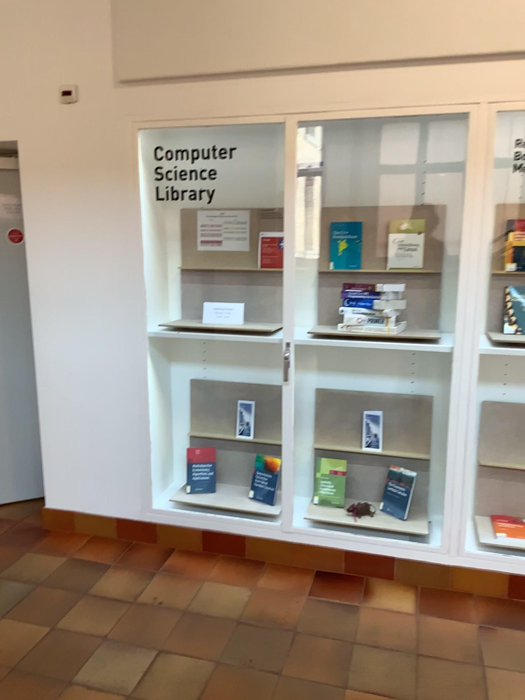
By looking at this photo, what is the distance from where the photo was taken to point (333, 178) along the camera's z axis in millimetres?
2930

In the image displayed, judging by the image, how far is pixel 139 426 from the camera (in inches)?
119

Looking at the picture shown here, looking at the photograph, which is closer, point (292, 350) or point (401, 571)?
point (401, 571)

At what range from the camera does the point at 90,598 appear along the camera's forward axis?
2.63 metres

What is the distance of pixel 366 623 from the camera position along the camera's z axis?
2.46 meters

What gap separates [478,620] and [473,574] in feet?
0.85

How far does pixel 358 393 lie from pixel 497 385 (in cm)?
69

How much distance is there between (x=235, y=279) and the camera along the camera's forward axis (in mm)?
3131

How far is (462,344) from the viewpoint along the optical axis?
255cm

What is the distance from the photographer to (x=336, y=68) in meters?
2.45

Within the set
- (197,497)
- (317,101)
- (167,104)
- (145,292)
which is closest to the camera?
(317,101)

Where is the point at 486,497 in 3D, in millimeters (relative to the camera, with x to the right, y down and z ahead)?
(1143, 788, 2955)

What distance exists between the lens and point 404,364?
2.99m

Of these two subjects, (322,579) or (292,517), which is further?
(292,517)

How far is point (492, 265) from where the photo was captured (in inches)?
109

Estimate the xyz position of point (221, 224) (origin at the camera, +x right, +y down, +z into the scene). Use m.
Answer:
(-0.21, -0.63, 3.11)

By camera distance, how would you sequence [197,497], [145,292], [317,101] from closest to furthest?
[317,101], [145,292], [197,497]

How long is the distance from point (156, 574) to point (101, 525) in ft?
1.81

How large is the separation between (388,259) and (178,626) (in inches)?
75.5

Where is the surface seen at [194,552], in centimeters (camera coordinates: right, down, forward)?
(-35, 108, 300)

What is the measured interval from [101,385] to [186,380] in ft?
1.58

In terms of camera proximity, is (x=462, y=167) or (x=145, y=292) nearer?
(x=462, y=167)

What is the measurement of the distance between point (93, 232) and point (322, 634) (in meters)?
2.13
